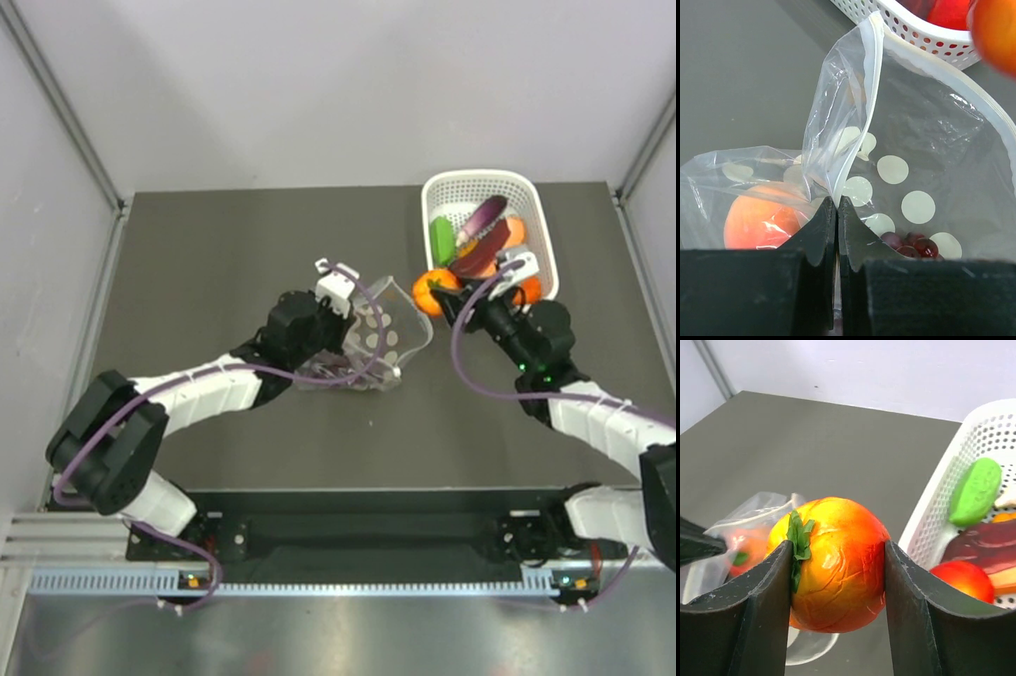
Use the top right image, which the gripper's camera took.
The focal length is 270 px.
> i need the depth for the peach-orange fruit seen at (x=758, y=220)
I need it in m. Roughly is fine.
Roughly 0.21 m
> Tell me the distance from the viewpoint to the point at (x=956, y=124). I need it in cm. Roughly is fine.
Roughly 30 cm
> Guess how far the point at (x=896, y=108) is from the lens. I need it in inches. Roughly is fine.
Roughly 12 in
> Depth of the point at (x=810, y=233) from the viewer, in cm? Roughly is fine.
Roughly 10 cm
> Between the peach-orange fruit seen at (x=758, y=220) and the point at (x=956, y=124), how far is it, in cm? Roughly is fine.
Roughly 22 cm
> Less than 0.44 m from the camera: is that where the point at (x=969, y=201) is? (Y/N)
Y
